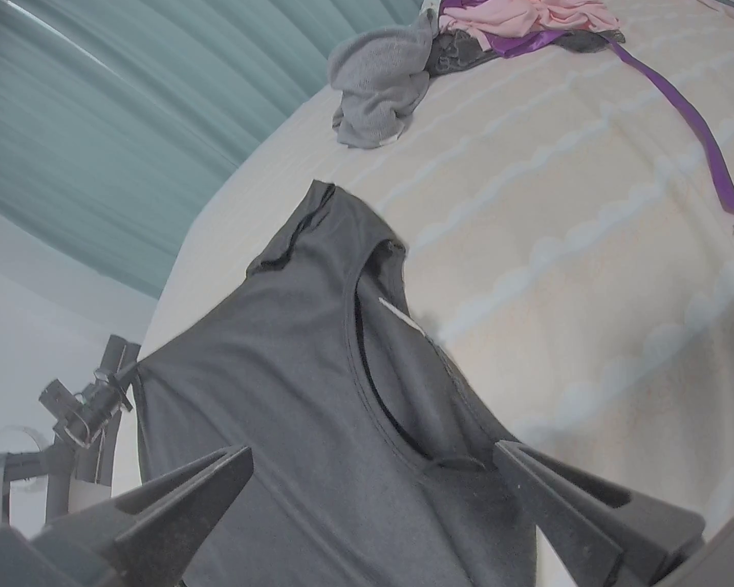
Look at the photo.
**Okay, the point at (x=377, y=288) versus the point at (x=406, y=523): which one's closer to the camera? Format: JSON**
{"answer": "point at (x=406, y=523)"}

**i need the depth for the point at (x=405, y=494)
Report lengths in centimetres. Format: JSON**
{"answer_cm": 12.0}

**Which is more close to camera, the point at (x=289, y=290) or the point at (x=389, y=348)? Format: JSON**
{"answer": "point at (x=389, y=348)"}

**Tell which is farther away: the point at (x=477, y=455) or the point at (x=547, y=180). Format: JSON**
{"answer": "point at (x=547, y=180)"}

**Can you estimate how far the point at (x=406, y=523) is from the point at (x=477, y=455) in centimetres? Format: JSON**
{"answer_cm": 5.5}

**Between the point at (x=389, y=348) and the point at (x=405, y=494), how far is it in centimetres? Format: JSON**
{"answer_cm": 8.7}

